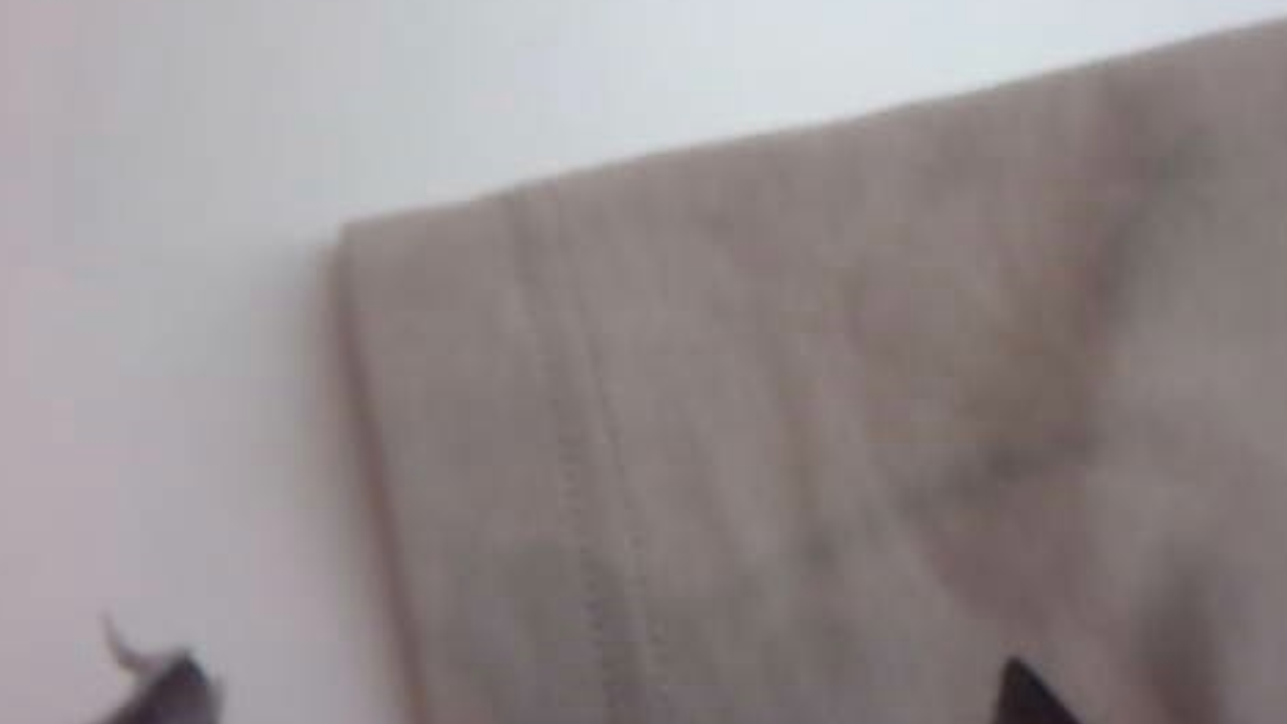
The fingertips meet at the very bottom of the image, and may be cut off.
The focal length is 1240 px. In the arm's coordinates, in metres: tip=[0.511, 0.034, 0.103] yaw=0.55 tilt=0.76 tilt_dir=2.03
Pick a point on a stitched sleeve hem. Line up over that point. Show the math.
Stitched sleeve hem: at (595, 557)
Going straight down, the gripper lands at: (591, 634)
Offset right in the image ≈ 0.000 m
Offset up in the image ≈ 0.009 m
Image right, in the arm's axes = (cos(yaw), sin(yaw)) = (cos(0.55), sin(0.55)) = (0.853, 0.523)
Image up, in the arm's axes = (-sin(yaw), cos(yaw)) = (-0.523, 0.853)
Move = offset right × image right + offset up × image up = 0.000 × (0.853, 0.523) + 0.009 × (-0.523, 0.853) = (-0.005, 0.008) m
New position = tip + move = (0.511, 0.034) + (-0.005, 0.008) = (0.506, 0.042) m
Length of the move = √((-0.005)² + 0.008²) = 0.009 m
Already lined up (within 0.02 m)? 0.009 < 0.02, so yes
